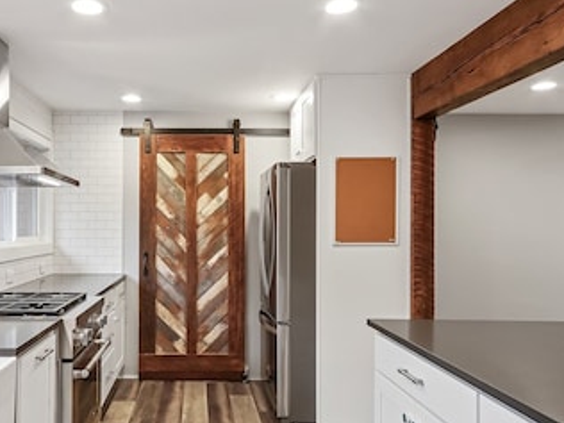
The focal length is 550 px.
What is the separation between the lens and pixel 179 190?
4.90 meters

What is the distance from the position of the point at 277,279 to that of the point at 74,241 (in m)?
2.08

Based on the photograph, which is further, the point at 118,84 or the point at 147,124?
the point at 147,124

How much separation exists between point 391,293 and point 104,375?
6.81 feet

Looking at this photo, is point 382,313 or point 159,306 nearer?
point 382,313

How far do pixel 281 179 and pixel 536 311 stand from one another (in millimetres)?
2769

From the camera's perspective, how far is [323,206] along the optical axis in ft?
12.6

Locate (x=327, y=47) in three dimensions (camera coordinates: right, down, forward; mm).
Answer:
(242, -951, 3306)

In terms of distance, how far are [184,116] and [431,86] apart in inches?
88.9

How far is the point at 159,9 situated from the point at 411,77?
1958mm

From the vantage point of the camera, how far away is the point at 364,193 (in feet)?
12.7

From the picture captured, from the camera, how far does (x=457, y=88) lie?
3.29m

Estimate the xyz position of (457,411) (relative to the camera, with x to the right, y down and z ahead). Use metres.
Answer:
(0.54, 0.64, 1.80)

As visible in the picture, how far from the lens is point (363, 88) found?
3.91m

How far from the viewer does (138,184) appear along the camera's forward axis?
489 centimetres

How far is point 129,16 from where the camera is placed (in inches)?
106

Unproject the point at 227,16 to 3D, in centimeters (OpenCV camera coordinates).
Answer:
(-29, -97, 276)

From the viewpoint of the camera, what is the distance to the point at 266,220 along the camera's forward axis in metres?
4.23

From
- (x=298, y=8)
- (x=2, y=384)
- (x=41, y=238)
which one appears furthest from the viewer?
(x=41, y=238)

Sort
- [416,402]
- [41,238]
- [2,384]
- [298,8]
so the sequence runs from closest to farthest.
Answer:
[2,384] → [416,402] → [298,8] → [41,238]

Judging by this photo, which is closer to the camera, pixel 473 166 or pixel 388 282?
pixel 388 282

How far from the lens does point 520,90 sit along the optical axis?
4.19 metres

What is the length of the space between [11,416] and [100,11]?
190 cm
